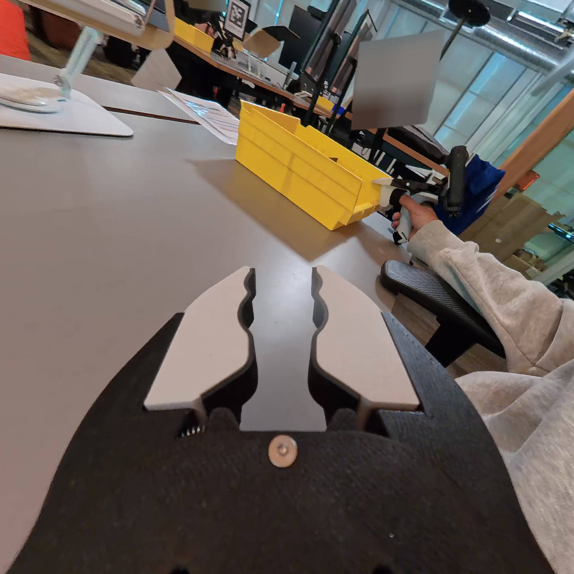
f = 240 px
- Tell me the distance from the camera to the table at pixel <108, 232>.
- It's about 23 cm away.
- Tell me the distance from the camera to the spot at pixel <157, 267>.
- It's about 22 cm away.
- Tell me the distance from the camera to the yellow bin at pixel <298, 173>.
- It's about 44 cm away.
- Tell me the distance from the camera to the spot at pixel <543, 394>.
- It's about 20 cm away.
- Tell me the distance from the camera to the spot at pixel <134, 52>.
- It's about 340 cm away.
- Tell me the distance from the camera to the spot at pixel <560, 288>.
- It's about 353 cm away.
- Find the depth of the spot at pixel <556, 181>.
- Depth: 415 cm.
